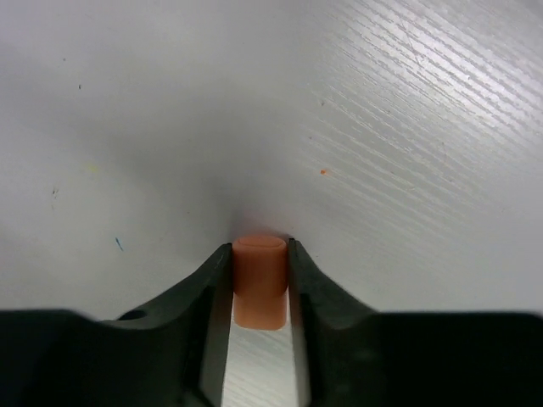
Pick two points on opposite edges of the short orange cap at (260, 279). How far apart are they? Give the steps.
Actual span ≈ 3.9 cm
Endpoints: (260, 234), (260, 329)
Span in pixels = 329 - 234 = 95 px
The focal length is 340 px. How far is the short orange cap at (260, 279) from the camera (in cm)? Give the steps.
Depth = focal length * actual span / span in pixels = 340 * 3.9 / 95 = 14.0 cm
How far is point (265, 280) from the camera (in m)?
0.13
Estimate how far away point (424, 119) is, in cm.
13.3
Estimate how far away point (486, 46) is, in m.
0.12
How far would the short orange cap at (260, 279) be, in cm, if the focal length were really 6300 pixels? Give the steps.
Depth = focal length * actual span / span in pixels = 6300 * 3.9 / 95 = 258.6 cm
